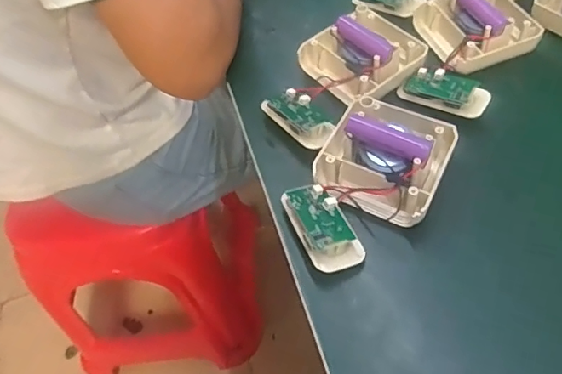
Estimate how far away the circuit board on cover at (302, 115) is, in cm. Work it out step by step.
Edge pixels: (266, 98), (321, 147)
Physical size ≈ 6.3 cm
Size in pixels = sqrt((321 - 266)^2 + (147 - 98)^2) = 74 px
Focal length ≈ 510 px
Distance from the camera = focal length * physical size / size in pixels = 510 * 6.3 / 74 = 43.4 cm
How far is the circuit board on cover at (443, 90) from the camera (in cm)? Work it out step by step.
Edge pixels: (405, 79), (488, 105)
Physical size ≈ 7.6 cm
Size in pixels = sqrt((488 - 405)^2 + (105 - 79)^2) = 87 px
Distance from the camera = focal length * physical size / size in pixels = 510 * 7.6 / 87 = 44.6 cm
